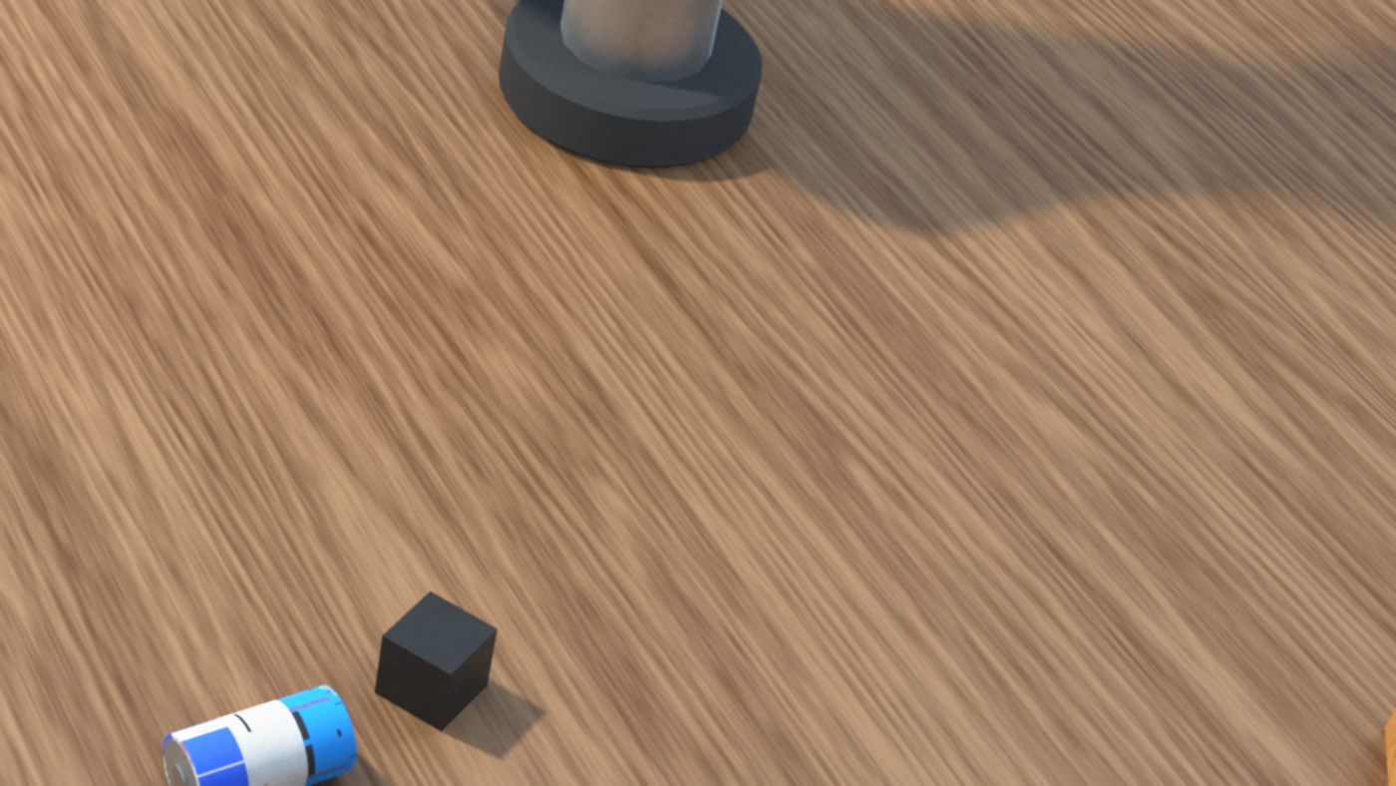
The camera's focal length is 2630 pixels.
The scene depth at the battery at (266, 744) is 93.2 cm.
Of pixel (900, 179) and pixel (1367, 644), the one in front from the camera's view is pixel (1367, 644).
The cube at (435, 660) has a depth from the camera of 97.7 cm.
When pixel (208, 769) and pixel (639, 15) are compared by distance to the camera, the closer is pixel (208, 769).
Pixel (433, 574) has a depth from the camera of 105.7 cm.
